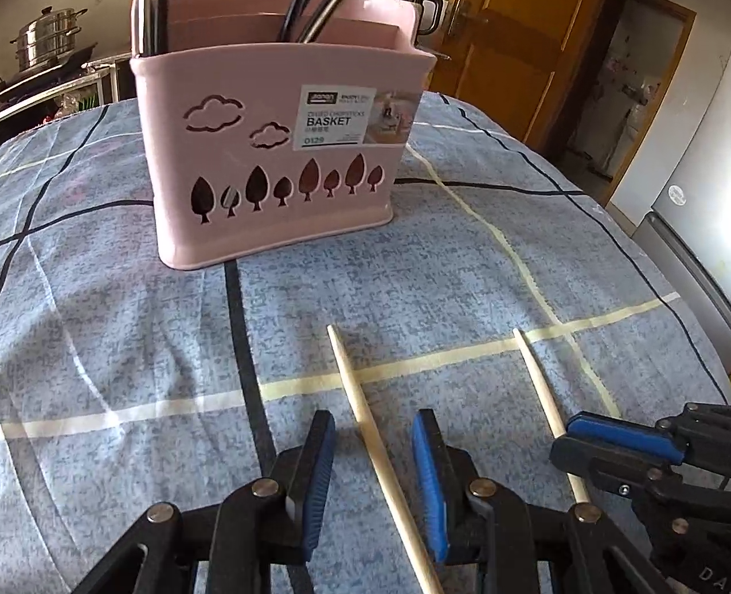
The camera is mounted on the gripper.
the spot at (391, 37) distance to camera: 6.6 inches
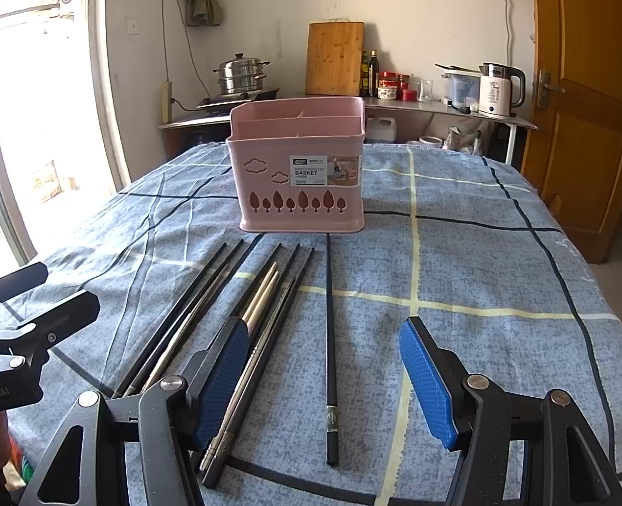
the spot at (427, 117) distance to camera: 56.7 inches
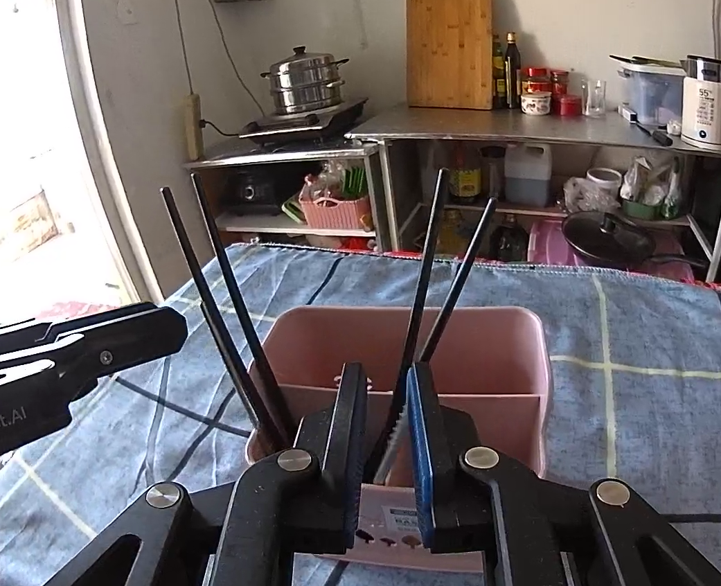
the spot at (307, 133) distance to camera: 47.5 inches
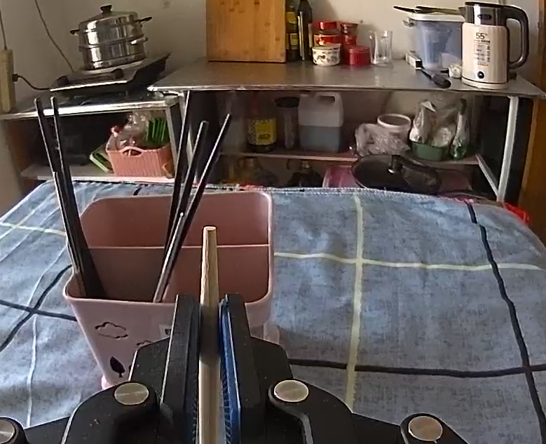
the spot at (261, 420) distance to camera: 3.0 inches
